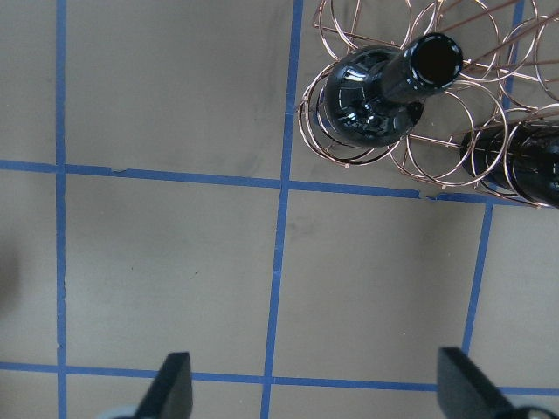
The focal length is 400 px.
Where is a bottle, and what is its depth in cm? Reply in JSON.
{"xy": [377, 89], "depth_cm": 24.7}
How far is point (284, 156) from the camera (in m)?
0.446
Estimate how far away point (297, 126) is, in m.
0.441
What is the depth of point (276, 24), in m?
0.423
